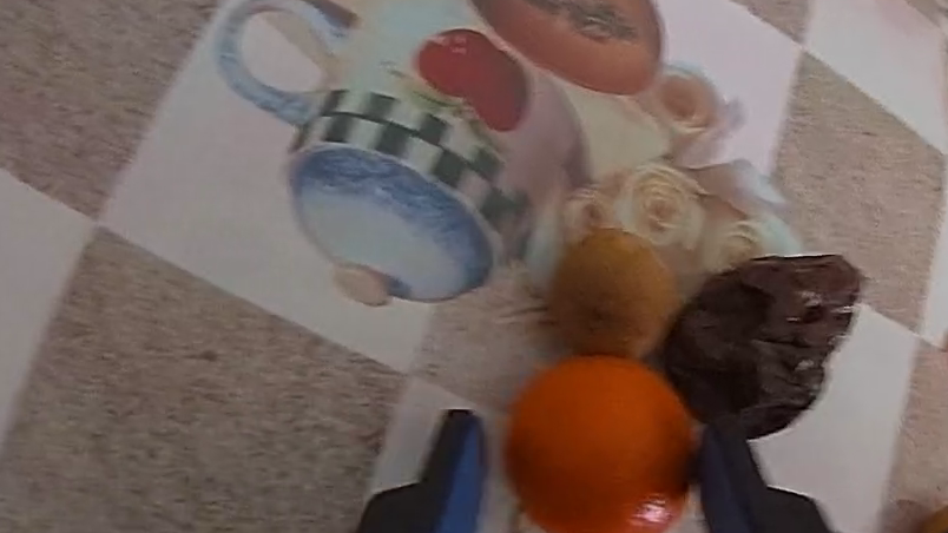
(1) Would the gripper, opening to 0.97 centimeters, be wide enough for the small round brown fruit at (613, 301)? Return JSON.
Solution: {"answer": false}
(2) quick one: in the image, would the small round brown fruit at (613, 301) go down or up to get to the orange at (600, 443)? Return JSON.
Solution: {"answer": "down"}
